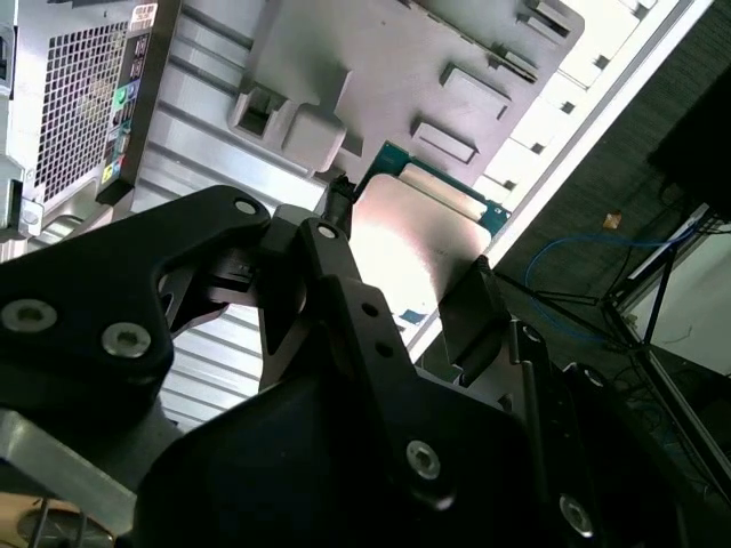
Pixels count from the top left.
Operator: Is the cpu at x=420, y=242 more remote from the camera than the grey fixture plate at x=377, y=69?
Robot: No
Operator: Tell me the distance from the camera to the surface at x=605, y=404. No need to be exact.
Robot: Approximately 107 mm
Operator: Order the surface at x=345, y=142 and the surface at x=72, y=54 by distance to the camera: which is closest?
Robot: The surface at x=72, y=54
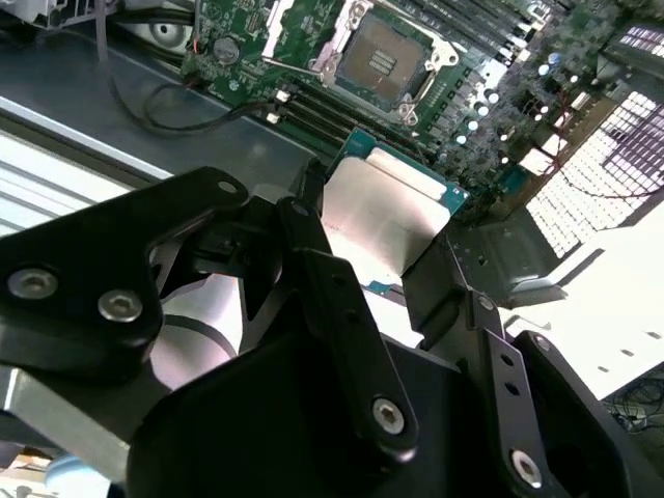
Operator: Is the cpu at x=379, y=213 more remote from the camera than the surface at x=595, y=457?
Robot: Yes
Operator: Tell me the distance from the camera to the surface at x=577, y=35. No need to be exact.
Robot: Approximately 303 mm
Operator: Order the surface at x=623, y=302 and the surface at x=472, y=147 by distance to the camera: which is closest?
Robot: The surface at x=472, y=147
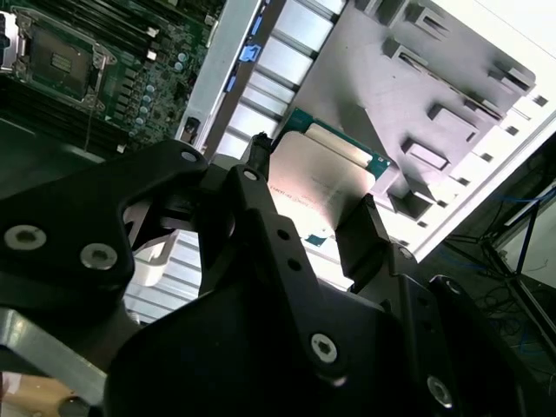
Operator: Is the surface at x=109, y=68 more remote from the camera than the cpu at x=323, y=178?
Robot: Yes
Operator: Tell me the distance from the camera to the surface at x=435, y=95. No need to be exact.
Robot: Approximately 372 mm
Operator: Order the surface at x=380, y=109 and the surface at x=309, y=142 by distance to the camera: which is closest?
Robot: The surface at x=309, y=142
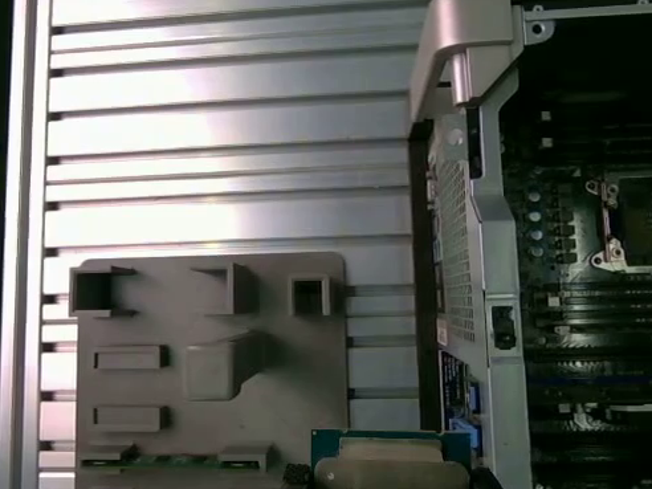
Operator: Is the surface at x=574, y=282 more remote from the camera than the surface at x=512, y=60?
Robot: Yes
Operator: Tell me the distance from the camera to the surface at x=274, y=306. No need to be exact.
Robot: Approximately 411 mm
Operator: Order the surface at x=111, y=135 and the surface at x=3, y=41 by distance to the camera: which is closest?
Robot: The surface at x=111, y=135
